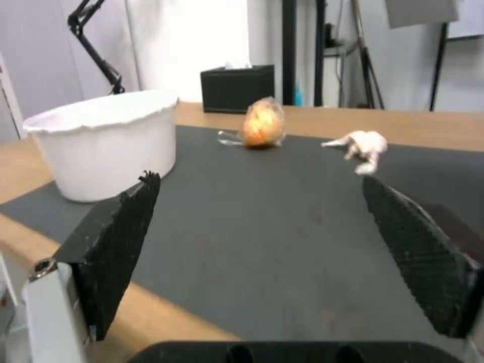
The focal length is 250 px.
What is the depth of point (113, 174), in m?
0.35
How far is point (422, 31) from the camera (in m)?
2.27
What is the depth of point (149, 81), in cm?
104.4
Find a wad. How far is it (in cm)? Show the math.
Position in the image: (362, 146)
Endpoints: (346, 159), (370, 130)
Apparent size = sqrt((370 - 346)^2 + (159 - 130)^2) = 38 px
Physical size ≈ 6.8 cm
Depth = focal length * physical size / apparent size = 250 * 6.8 / 38 = 44.7 cm
